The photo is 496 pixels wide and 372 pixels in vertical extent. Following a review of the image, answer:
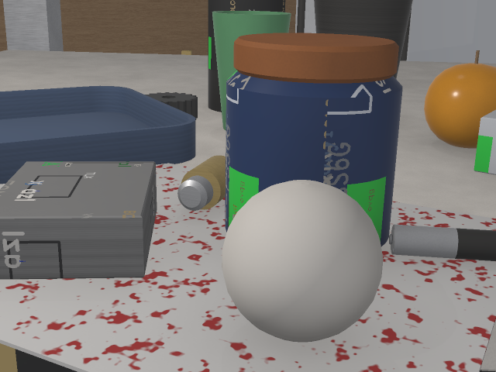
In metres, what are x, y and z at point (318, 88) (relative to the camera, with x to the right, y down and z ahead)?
(0.029, -0.040, 0.263)

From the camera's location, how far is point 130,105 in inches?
23.24

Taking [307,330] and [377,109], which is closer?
[307,330]

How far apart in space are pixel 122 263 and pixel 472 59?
127.42 inches

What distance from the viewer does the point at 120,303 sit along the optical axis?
0.26 m

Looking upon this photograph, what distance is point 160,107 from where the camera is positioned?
1.725 ft

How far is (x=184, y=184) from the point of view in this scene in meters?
0.34

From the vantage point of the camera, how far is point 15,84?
0.77 m

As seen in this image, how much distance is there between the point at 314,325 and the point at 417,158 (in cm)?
30.1

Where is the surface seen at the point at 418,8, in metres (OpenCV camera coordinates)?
(0.916, -0.953, 3.444)

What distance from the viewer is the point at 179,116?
0.49 m

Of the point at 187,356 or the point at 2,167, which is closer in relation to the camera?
the point at 187,356

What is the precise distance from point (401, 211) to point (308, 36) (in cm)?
11.8

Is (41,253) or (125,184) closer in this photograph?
(41,253)

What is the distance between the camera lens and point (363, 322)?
24.4cm

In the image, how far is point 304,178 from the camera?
0.27 meters

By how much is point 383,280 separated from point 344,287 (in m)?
0.08
